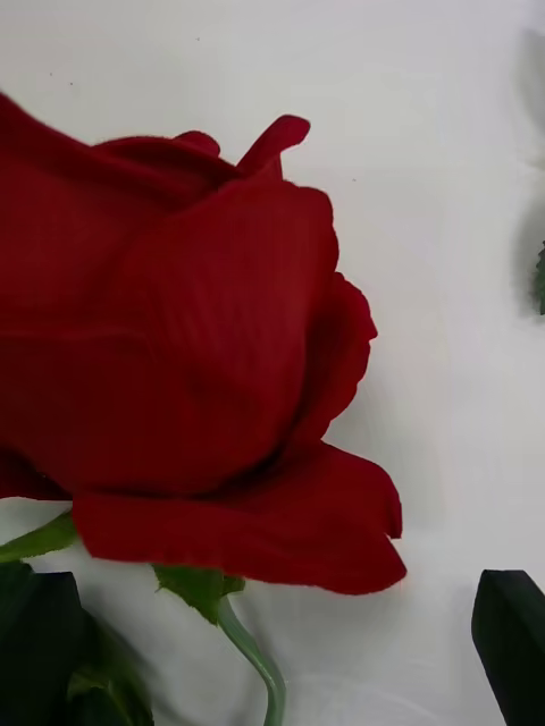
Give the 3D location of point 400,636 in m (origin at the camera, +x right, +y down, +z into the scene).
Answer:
(0.036, 0.074, 0.120)

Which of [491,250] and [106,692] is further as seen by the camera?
[491,250]

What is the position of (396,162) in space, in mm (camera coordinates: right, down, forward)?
(37, -58, 128)

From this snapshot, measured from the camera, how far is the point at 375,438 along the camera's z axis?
0.402 feet

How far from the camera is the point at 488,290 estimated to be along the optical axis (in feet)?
0.422

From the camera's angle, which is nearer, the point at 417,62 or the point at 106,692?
the point at 106,692

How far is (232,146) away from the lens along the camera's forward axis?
12.3cm

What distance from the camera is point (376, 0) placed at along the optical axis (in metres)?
0.130

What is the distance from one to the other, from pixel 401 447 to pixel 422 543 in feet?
0.089

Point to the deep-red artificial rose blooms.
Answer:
(170, 352)

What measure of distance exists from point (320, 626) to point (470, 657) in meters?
0.044

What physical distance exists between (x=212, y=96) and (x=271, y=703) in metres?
0.164

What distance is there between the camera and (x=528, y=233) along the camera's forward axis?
0.131 meters

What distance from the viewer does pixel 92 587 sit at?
0.369 ft

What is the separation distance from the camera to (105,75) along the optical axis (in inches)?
4.73

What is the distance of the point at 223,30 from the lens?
0.124m

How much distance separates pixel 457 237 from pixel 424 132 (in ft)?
0.107
